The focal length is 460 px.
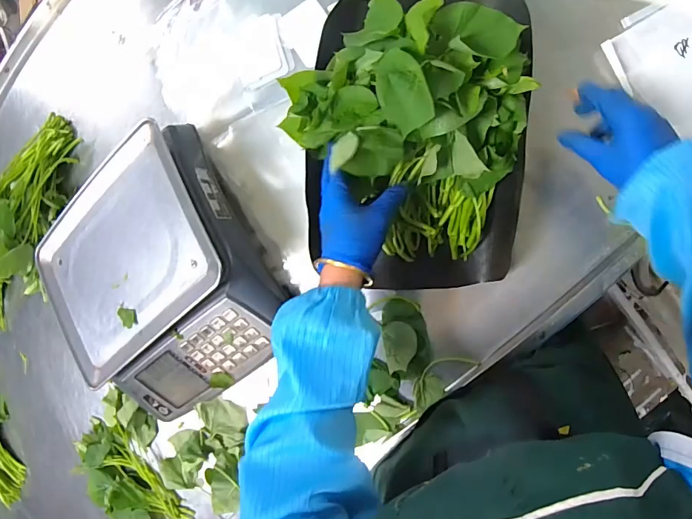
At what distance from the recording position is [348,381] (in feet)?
1.265

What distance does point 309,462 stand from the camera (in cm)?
34.4

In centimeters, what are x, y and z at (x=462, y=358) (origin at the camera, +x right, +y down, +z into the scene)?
(14.4, 12.7, 55.5)

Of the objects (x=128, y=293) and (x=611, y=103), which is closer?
(x=611, y=103)

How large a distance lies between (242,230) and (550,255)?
385 mm

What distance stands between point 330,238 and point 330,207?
0.107 ft

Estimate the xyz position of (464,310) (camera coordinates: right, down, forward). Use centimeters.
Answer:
(14.7, 6.4, 55.3)

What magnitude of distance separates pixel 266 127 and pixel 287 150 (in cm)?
4.8

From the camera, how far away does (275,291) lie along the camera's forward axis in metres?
0.579

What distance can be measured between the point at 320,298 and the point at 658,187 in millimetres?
294

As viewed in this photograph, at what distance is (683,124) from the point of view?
0.443 metres

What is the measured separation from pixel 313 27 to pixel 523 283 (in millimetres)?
430

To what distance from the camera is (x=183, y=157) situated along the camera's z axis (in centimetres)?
55.2

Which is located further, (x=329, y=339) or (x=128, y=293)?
(x=128, y=293)

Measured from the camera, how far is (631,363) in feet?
3.708

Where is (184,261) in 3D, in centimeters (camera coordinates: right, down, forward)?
(-19.7, 0.4, 52.8)

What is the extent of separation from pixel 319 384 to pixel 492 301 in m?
0.263

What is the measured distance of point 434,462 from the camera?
35.9cm

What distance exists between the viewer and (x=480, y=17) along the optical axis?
0.397 metres

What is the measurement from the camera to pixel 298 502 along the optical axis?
0.324 metres
